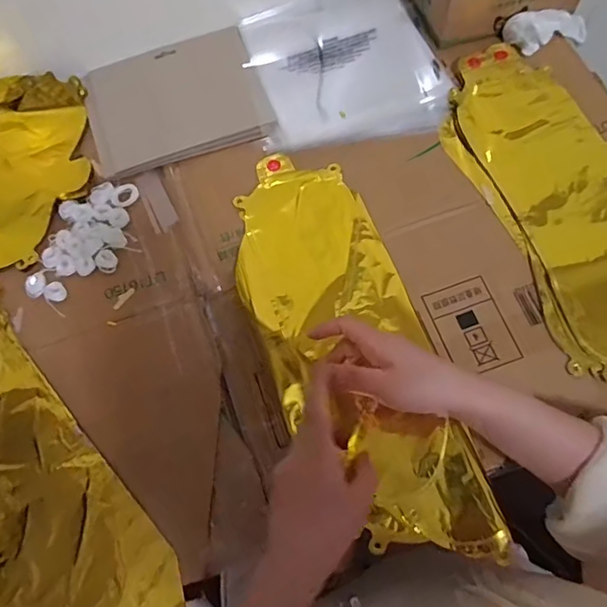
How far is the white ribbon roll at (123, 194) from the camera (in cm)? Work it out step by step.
Opposite edges: (111, 195), (139, 195)
True size ≈ 3.1 cm
Size in the image = 139 - 111 = 28 px
Focal length ≈ 510 px
Depth = focal length * true size / size in the image = 510 * 3.1 / 28 = 56.5 cm
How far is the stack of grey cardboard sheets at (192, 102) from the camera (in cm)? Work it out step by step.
Opposite edges: (91, 129), (259, 80)
True size ≈ 20.6 cm
Size in the image = sqrt((259 - 91)^2 + (129 - 80)^2) = 175 px
Depth = focal length * true size / size in the image = 510 * 20.6 / 175 = 60.0 cm
